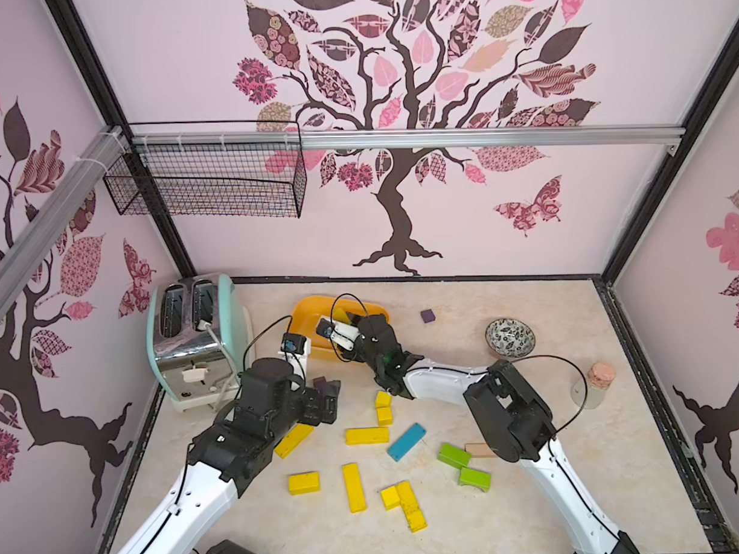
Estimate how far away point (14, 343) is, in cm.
67.1
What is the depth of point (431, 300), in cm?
119.6
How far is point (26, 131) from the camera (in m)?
0.693
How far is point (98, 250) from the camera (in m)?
0.868
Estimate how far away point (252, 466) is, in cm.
54.0
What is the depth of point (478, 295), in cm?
120.7
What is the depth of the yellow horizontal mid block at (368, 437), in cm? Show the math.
Endpoints: (345, 437), (390, 437)
Real size ≈ 9.6 cm
Size in the image = 390 - 345 = 45 px
Focal length ≈ 440 px
Depth = focal length · real size / size in the image = 440 · 9.6 / 45 = 93.9 cm
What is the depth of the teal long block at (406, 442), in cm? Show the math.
Endpoints: (390, 458), (422, 426)
Real size ≈ 9.3 cm
Size in the image = √((422 - 390)² + (458 - 426)²) = 45 px
Depth = focal length · real size / size in the image = 440 · 9.3 / 45 = 90.9 cm
